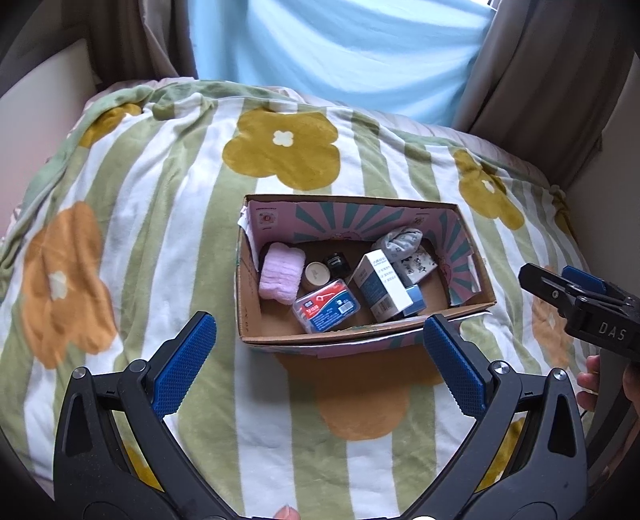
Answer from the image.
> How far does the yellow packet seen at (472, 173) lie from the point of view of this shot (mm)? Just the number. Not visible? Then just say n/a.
n/a
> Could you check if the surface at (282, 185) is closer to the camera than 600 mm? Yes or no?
Yes.
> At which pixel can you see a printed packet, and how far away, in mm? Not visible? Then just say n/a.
(418, 264), 369 mm
